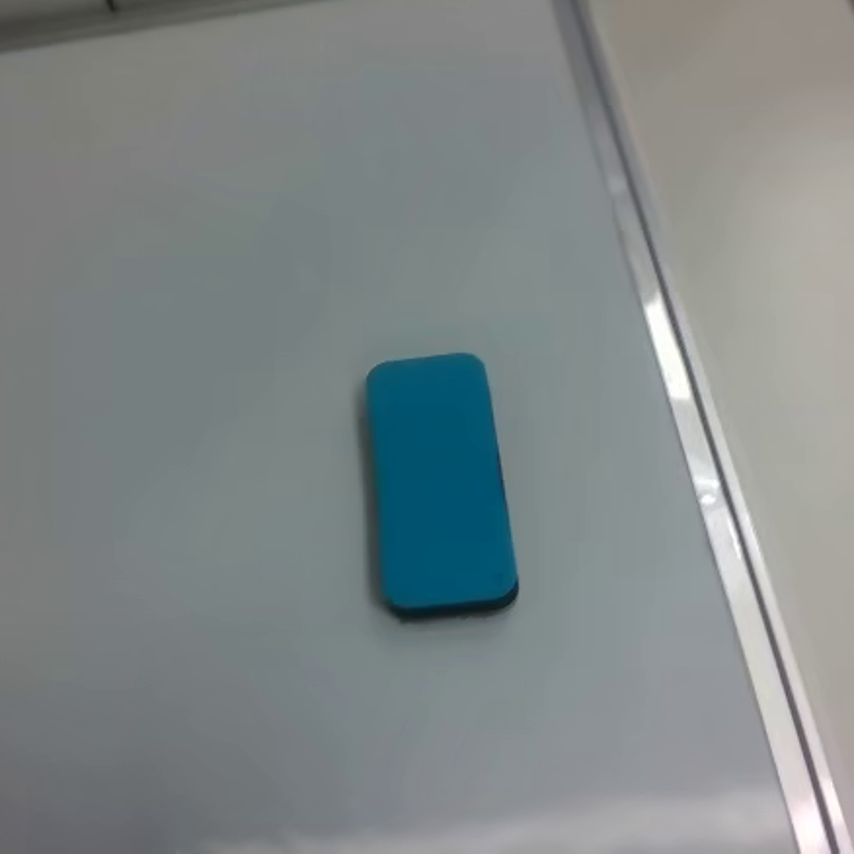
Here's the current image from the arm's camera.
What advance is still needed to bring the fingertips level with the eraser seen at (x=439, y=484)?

320mm

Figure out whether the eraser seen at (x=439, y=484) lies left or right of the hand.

right

